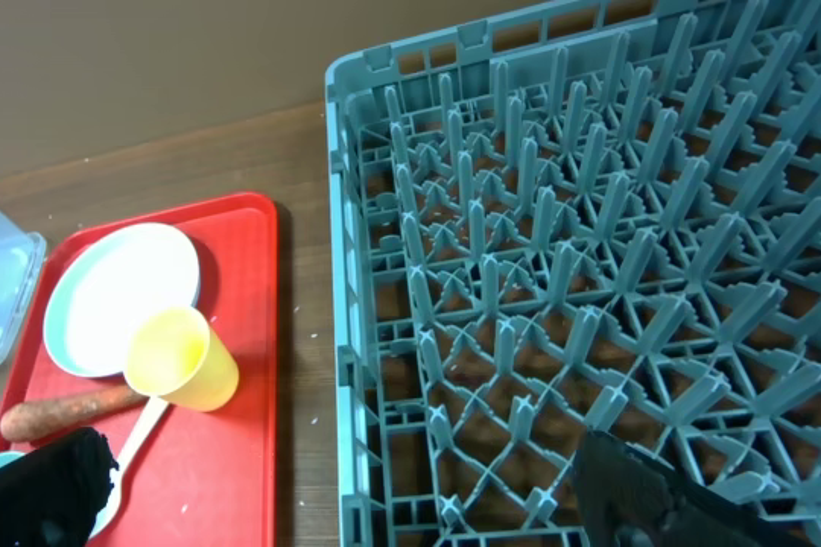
In an upside-down mirrored copy of this picture, flipped only top to bottom, which half holds the yellow cup: right or left?
[a] left [b] right
a
If the gripper is at the image centre, which way, right or left, must it move in the image to get away from the yellow cup?
[a] right [b] left
a
